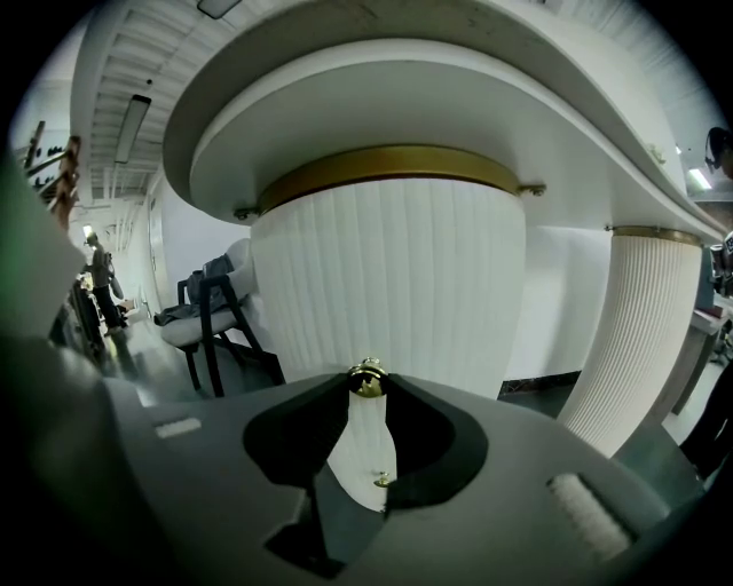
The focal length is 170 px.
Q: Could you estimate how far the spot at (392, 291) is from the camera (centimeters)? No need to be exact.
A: about 10 cm
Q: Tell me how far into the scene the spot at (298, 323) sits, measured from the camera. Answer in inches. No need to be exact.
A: about 5 in
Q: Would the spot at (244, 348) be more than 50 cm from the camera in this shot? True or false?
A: true
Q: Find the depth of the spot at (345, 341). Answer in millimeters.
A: about 110 mm
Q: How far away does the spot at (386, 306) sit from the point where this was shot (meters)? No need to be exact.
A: about 0.10 m
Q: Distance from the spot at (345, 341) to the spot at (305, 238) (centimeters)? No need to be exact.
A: about 7 cm
